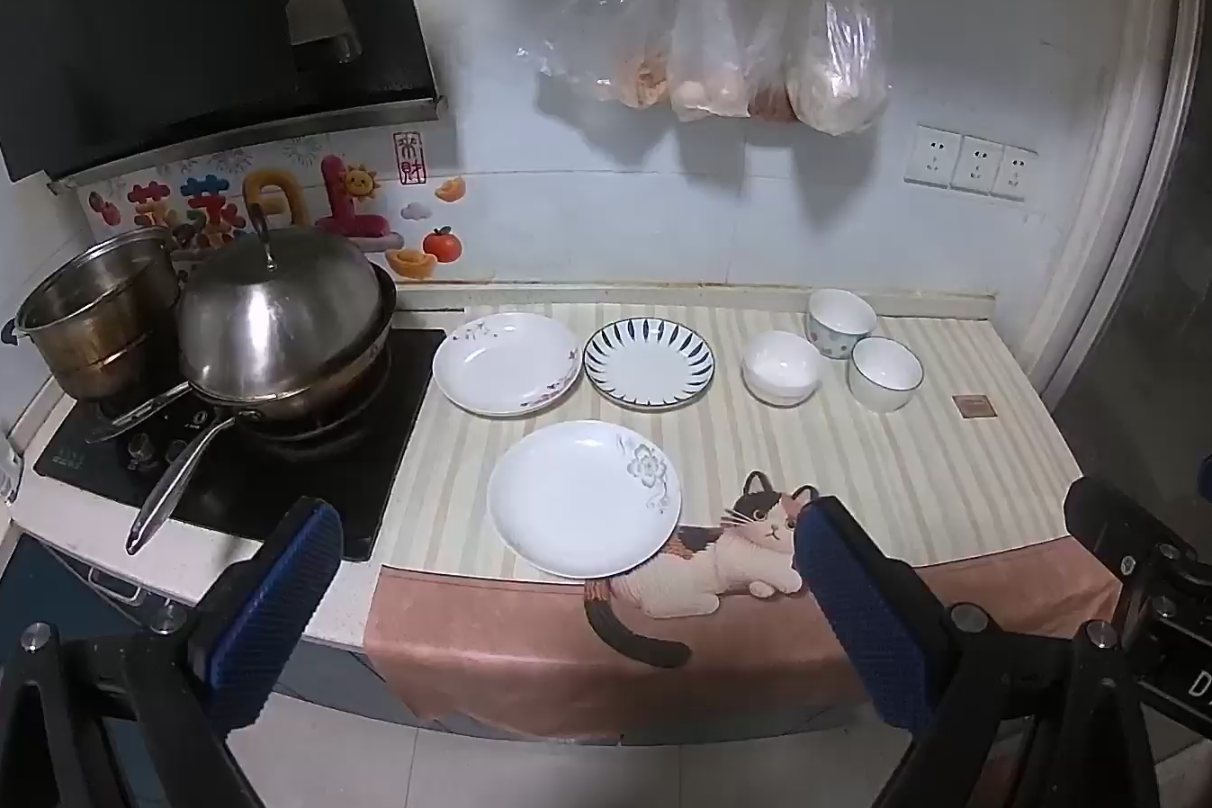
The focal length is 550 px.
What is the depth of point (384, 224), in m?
0.866
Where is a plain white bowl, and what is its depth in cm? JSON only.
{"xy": [781, 365], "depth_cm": 77.7}
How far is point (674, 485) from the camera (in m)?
0.622
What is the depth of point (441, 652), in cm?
48.9
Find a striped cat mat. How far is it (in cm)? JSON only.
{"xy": [877, 485], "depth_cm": 62.1}
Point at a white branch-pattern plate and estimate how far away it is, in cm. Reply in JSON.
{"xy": [506, 361], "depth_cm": 83.2}
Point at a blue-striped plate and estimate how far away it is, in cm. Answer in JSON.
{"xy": [648, 363], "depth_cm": 81.2}
